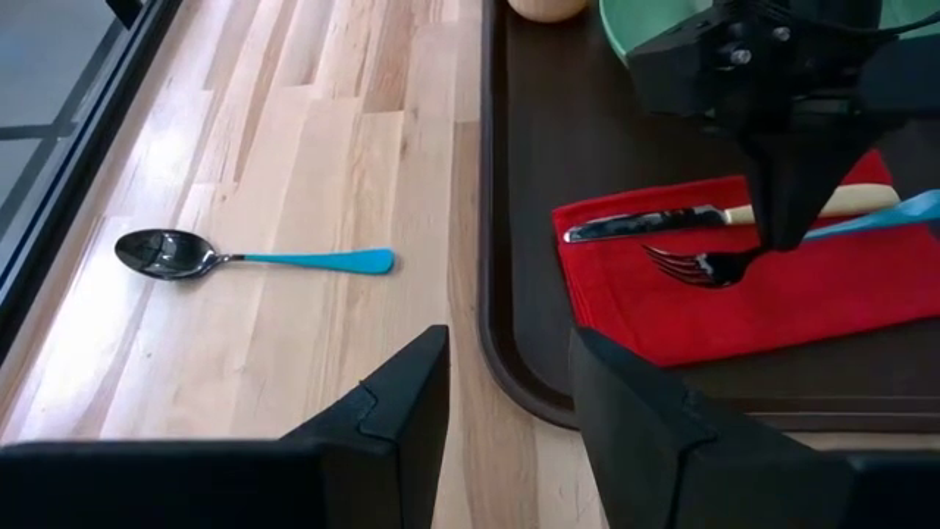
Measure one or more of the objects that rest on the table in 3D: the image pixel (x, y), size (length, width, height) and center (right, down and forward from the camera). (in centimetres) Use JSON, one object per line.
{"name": "spoon with blue handle", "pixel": [169, 254], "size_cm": [19.4, 3.4, 2.4], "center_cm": [-15.2, -0.7, 33.7]}

